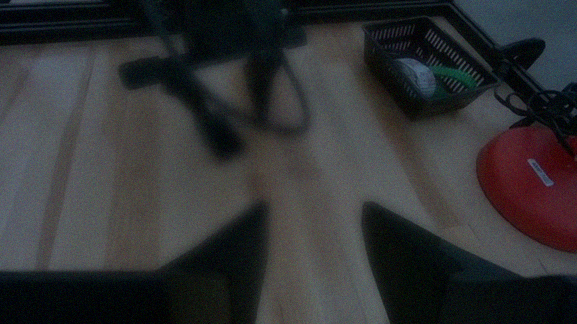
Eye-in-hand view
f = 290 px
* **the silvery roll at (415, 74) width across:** 2.5 centimetres
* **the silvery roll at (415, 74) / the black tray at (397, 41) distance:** 11.8 centimetres
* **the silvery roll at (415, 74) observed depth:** 34.3 centimetres
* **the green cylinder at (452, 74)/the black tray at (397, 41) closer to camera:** the green cylinder
